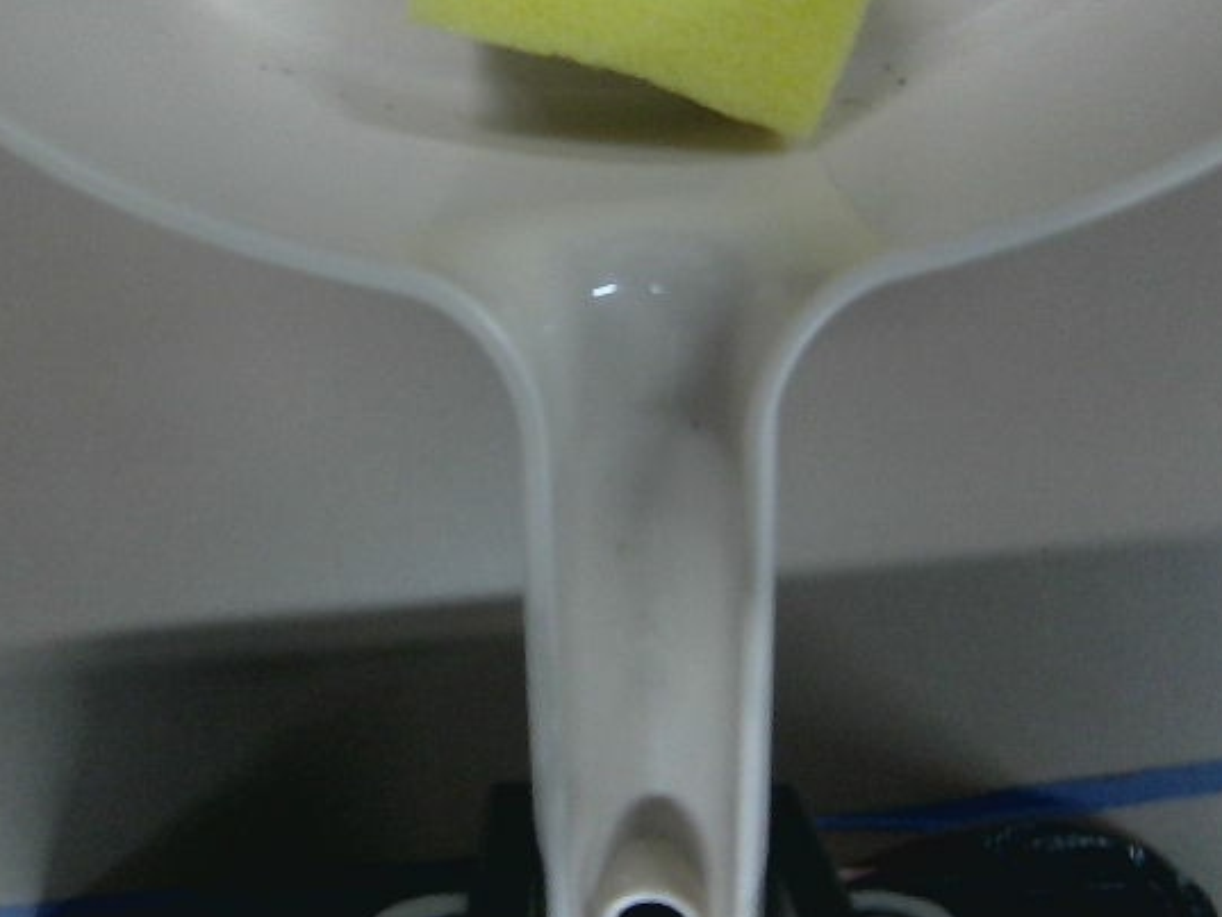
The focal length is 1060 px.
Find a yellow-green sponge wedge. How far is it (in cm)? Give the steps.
Position in the image: (736, 17)
Edge pixels: (451, 29), (856, 29)
Span in the image = 856 - 451 = 405 px
True span ≈ 6.3 cm
Distance = focal length · true span / span in the image = 1060 · 6.3 / 405 = 16.5 cm
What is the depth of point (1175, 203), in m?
0.222
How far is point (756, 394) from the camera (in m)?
0.184
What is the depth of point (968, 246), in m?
0.171
